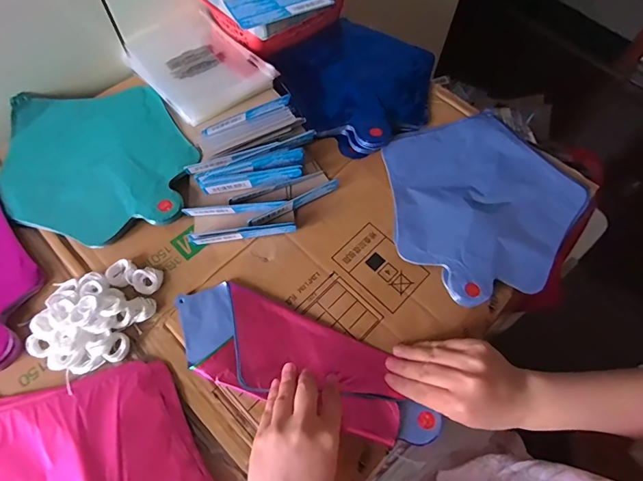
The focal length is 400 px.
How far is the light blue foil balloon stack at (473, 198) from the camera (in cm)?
47.5
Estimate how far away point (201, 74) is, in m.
0.54
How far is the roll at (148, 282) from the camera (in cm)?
41.6
